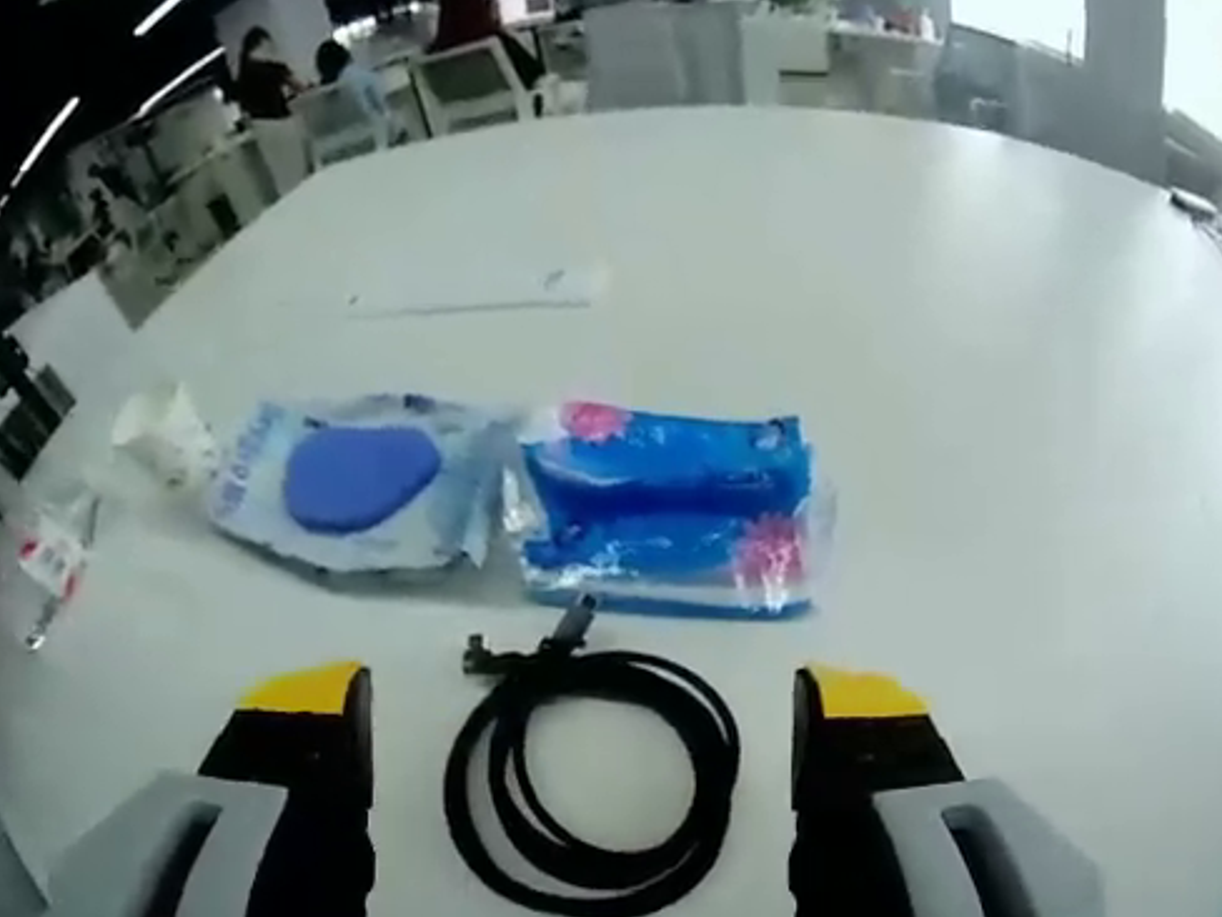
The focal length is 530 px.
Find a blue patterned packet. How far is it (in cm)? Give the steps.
Position in the image: (672, 509)
Endpoints: (522, 499), (817, 521)
Apparent size = sqrt((817 - 522)**2 + (521 - 499)**2) = 296 px
Actual size ~ 13.0 cm
Distance from the camera = focal length * actual size / apparent size = 530 * 13.0 / 296 = 23.3 cm
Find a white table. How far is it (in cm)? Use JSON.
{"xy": [990, 301], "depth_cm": 30.5}
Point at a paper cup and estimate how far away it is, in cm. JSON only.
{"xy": [166, 432], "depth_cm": 25.9}
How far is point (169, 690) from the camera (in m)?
0.214
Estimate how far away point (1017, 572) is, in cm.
17.8
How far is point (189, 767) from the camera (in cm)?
18.0
